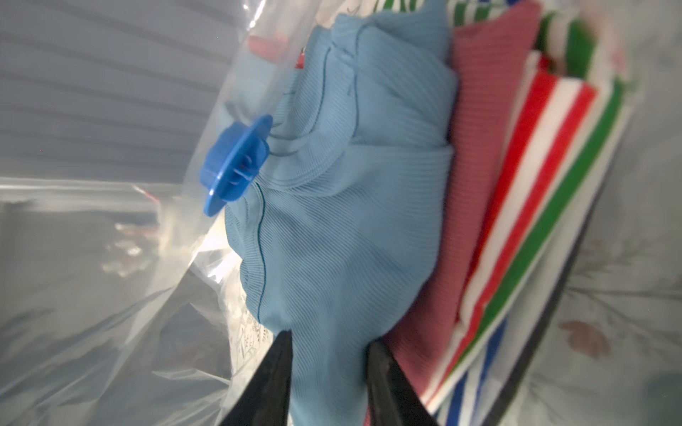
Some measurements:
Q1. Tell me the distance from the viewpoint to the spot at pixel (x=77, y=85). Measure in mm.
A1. The depth is 325 millimeters.

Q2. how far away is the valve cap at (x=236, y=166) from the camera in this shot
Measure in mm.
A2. Its depth is about 109 millimeters.

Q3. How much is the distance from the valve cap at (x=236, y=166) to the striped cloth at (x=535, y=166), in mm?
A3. Roughly 112 millimeters.

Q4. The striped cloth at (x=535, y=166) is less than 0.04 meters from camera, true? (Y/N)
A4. N

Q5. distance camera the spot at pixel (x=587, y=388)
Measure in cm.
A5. It's roughly 8.2 centimeters from the lens.

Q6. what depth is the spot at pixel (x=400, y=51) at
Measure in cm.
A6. Somewhere near 7.8 centimeters.

